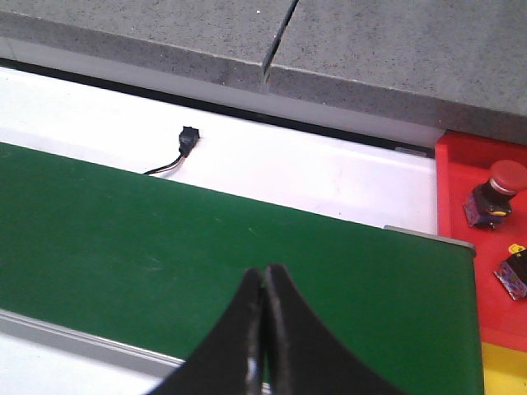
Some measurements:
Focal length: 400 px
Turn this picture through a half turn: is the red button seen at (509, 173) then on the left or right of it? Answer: left
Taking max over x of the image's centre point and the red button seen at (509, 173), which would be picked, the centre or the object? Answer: the object
